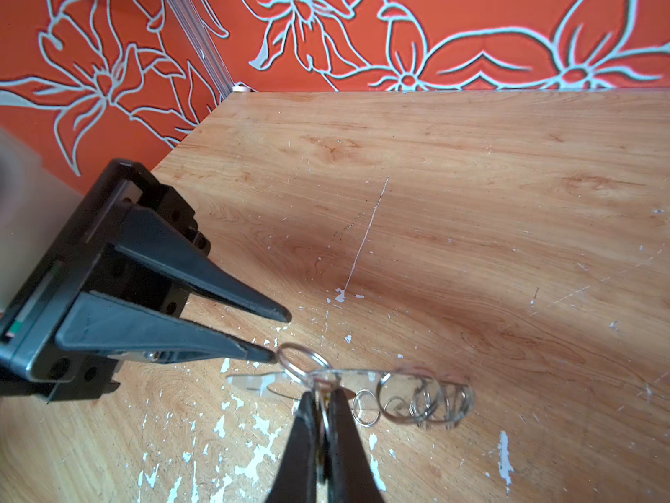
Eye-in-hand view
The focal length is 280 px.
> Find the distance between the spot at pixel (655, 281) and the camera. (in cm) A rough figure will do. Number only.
24
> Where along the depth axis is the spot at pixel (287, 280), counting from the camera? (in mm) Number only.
340
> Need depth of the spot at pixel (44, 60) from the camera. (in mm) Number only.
473
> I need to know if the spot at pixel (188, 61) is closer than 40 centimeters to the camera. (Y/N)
N
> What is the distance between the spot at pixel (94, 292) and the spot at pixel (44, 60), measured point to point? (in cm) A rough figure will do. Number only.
65
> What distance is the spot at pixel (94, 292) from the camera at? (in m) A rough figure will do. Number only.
0.11
